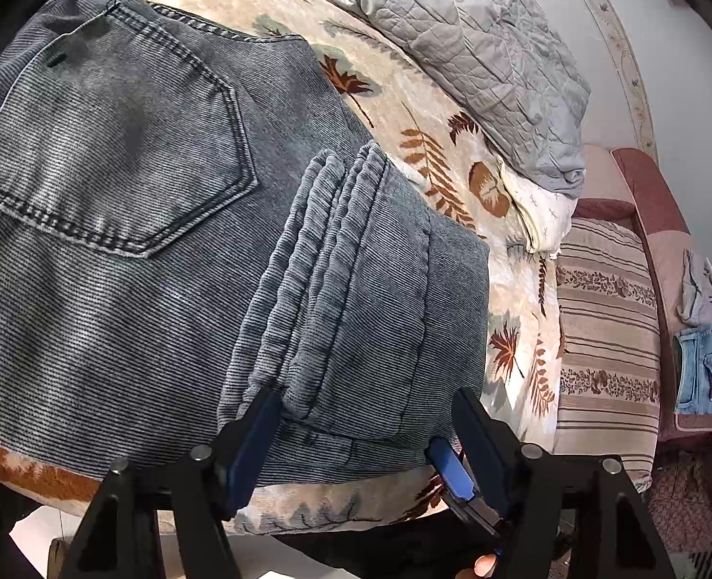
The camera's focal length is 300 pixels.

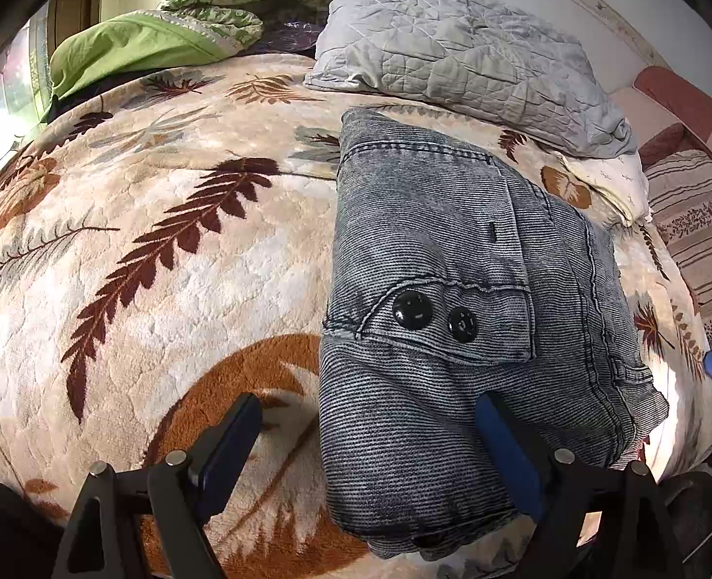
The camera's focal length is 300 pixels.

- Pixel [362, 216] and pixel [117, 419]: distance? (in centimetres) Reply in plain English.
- Pixel [362, 216] and pixel [117, 419] are 15.0 centimetres apart.
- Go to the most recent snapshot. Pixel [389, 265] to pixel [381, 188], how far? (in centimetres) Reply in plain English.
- The actual distance between pixel [389, 265] and pixel [381, 188] is close to 4.5 centimetres.
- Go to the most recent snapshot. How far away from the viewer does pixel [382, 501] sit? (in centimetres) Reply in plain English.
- The range from the camera to pixel [382, 501] is 7.0 centimetres.
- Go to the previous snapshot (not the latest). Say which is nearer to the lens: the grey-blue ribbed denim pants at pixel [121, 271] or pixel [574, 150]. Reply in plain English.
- From the camera's viewpoint, the closer of the grey-blue ribbed denim pants at pixel [121, 271] and pixel [574, 150] is the grey-blue ribbed denim pants at pixel [121, 271].
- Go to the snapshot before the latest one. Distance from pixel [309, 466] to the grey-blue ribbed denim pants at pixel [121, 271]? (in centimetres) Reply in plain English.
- From the grey-blue ribbed denim pants at pixel [121, 271] to pixel [309, 466] it is 11.2 centimetres.
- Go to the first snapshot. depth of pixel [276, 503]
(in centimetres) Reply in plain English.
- The depth at pixel [276, 503] is 12.4 centimetres.
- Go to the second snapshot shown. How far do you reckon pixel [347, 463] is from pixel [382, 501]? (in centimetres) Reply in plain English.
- A string stretched from pixel [347, 463] to pixel [382, 501] would measure 1.6 centimetres.
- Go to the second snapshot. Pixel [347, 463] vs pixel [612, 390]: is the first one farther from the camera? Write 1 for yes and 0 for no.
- 0
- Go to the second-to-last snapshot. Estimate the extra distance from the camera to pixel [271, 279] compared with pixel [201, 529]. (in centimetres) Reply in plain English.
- Subtracting the depth of pixel [201, 529] from that of pixel [271, 279] gives 8.2 centimetres.
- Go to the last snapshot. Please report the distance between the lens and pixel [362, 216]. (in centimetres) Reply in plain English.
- Judging by eye, pixel [362, 216] is 13.0 centimetres from the camera.
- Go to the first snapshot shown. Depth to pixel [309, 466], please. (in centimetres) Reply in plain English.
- The picture puts pixel [309, 466] at a depth of 11.8 centimetres.
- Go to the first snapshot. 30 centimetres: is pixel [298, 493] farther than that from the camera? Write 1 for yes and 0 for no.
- 0
